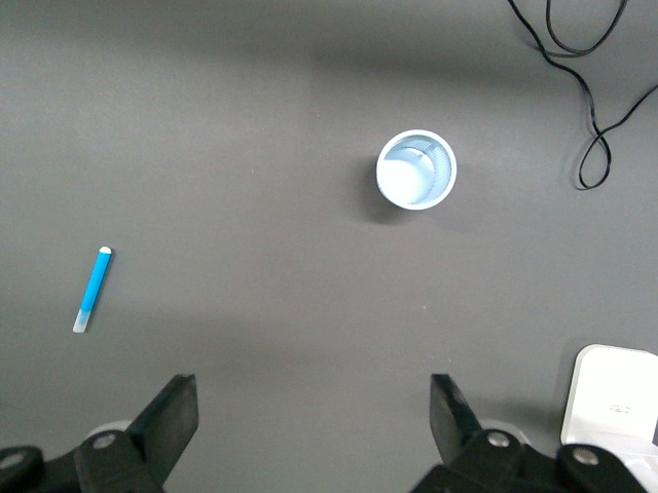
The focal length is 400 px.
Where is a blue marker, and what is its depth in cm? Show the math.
Location: (97, 276)
Edge pixels: (78, 332), (107, 246)
Apparent size = √((107 - 78)² + (332 - 246)²) = 91 px
Physical size ≈ 13.7 cm
Depth = focal length · physical size / apparent size = 400 · 13.7 / 91 = 60.2 cm
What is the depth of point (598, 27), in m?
0.523
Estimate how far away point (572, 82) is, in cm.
53.0
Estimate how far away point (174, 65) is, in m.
0.544
